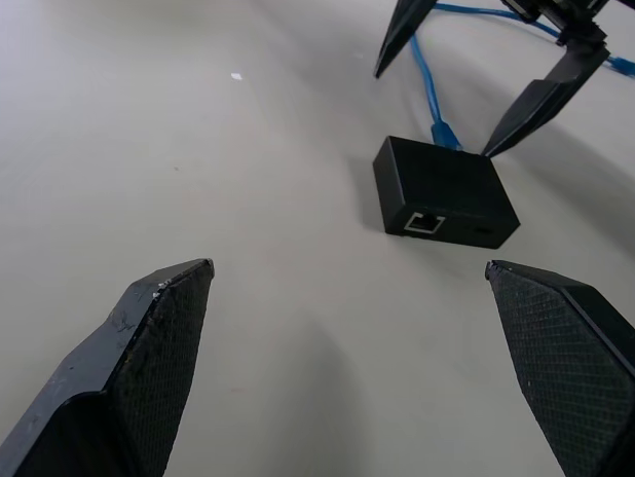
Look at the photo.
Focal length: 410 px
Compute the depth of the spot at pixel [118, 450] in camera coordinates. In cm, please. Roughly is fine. 6 centimeters
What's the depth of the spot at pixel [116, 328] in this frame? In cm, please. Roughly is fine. 6 centimeters
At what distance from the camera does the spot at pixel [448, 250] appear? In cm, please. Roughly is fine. 18 centimeters
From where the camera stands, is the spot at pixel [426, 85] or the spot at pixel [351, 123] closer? the spot at pixel [351, 123]
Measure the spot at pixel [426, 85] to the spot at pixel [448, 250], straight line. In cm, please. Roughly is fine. 12 centimeters
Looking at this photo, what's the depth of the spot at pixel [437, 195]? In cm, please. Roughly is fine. 17 centimeters
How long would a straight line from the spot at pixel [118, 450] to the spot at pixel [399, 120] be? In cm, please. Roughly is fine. 21 centimeters
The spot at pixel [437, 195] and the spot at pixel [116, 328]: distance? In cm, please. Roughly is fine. 14 centimeters
